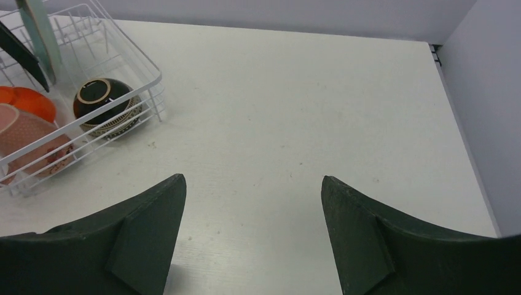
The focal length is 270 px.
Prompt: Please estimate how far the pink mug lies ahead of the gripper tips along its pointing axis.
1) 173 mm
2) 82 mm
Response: 1

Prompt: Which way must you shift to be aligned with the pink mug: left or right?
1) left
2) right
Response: 1

